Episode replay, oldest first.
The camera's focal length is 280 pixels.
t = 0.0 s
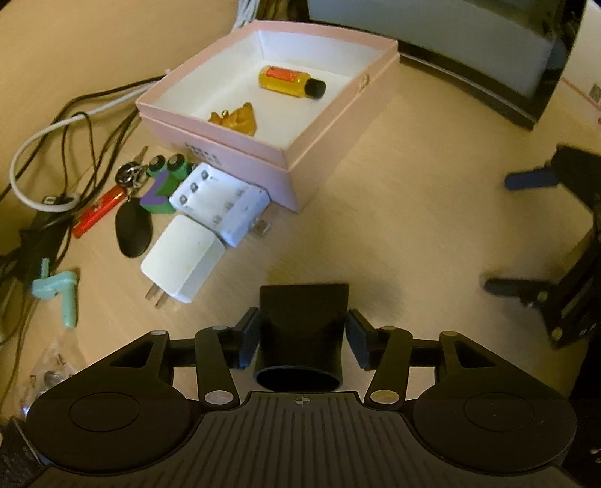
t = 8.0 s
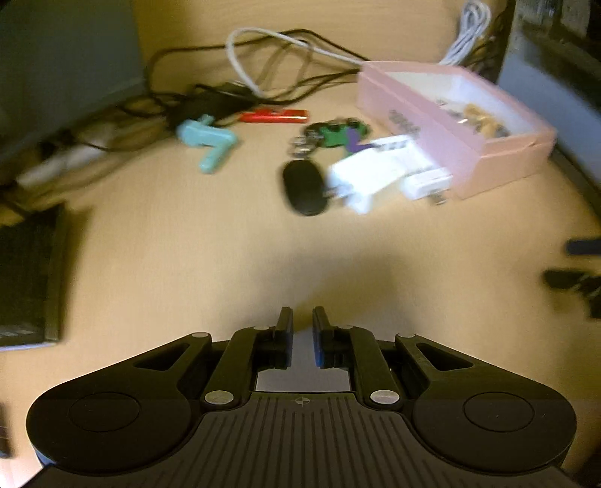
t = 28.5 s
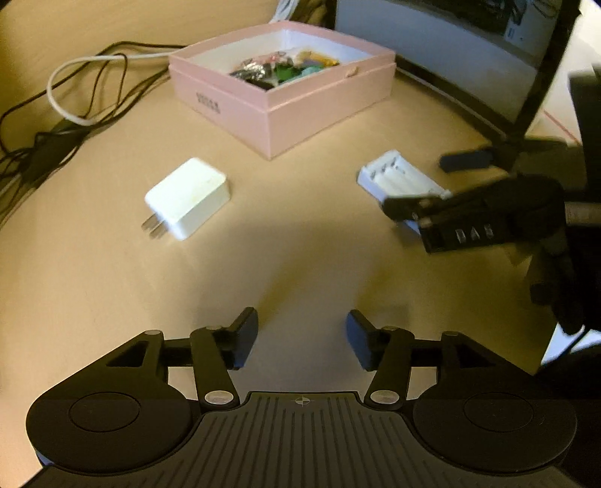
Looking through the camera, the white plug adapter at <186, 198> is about 0.190 m away.
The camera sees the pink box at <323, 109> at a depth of 0.246 m.
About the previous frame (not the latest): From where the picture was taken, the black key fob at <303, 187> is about 0.219 m away.
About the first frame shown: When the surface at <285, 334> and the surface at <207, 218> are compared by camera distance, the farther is the surface at <207, 218>.
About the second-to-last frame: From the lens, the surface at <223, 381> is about 0.066 m away.
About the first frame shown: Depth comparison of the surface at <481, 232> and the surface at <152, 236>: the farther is the surface at <152, 236>.
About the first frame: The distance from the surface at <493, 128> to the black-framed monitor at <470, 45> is 0.102 m.
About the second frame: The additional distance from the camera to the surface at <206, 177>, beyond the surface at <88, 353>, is 0.103 m.
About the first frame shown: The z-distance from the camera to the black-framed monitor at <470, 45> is 0.208 m.
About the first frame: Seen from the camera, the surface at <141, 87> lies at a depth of 0.277 m.
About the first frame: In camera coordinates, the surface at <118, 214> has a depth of 0.227 m.
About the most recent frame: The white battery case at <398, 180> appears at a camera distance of 0.209 m.
